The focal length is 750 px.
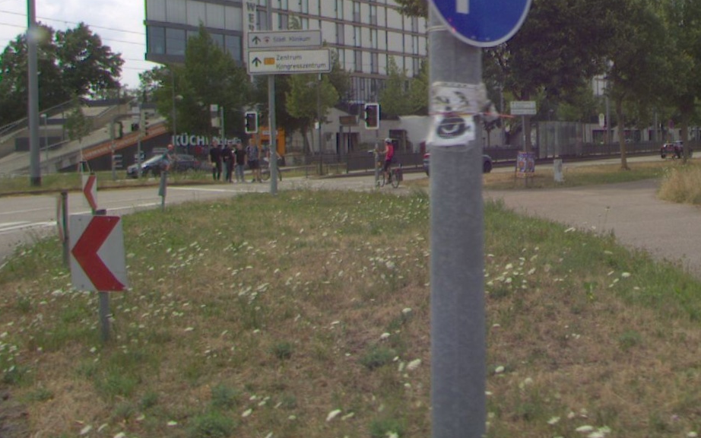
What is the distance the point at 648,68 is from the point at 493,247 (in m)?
30.8

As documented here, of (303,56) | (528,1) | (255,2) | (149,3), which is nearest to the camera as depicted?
(528,1)

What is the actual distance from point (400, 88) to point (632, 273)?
178 feet

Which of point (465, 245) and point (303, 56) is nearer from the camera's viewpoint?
point (465, 245)

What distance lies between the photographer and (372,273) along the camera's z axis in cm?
804

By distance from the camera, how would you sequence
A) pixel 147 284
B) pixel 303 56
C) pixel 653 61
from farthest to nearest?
pixel 653 61
pixel 303 56
pixel 147 284

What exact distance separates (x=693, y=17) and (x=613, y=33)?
21.2m

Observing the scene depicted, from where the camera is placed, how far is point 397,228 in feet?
42.6

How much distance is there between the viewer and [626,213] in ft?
48.3

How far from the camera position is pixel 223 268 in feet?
30.0

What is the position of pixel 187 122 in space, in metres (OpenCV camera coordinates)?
(-12.45, -7.38, 61.76)

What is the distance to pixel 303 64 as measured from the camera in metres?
22.3

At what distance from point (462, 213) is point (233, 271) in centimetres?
650

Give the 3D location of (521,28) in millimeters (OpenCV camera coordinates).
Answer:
(646, -694, 2738)

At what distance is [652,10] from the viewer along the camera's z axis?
121 ft

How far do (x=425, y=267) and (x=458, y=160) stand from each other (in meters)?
29.5

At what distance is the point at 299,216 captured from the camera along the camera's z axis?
1605 cm

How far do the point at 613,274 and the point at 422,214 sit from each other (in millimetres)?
7905

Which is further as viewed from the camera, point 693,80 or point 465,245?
point 693,80

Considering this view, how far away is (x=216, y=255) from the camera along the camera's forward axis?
33.2 feet

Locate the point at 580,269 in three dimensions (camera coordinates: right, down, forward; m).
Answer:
(2.43, 0.53, 7.70)

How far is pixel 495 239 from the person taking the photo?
10677 mm

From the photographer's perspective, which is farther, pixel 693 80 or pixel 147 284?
pixel 693 80
